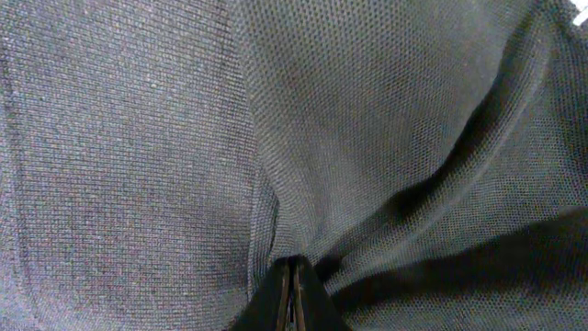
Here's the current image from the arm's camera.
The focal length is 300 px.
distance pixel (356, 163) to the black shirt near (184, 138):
4.9 cm
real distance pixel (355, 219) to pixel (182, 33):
7.2 cm
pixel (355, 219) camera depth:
9.5 cm
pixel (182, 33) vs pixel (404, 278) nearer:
Pixel (182, 33)
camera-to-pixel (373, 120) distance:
8.1 cm
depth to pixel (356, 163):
8.7 cm
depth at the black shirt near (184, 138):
8.1 cm
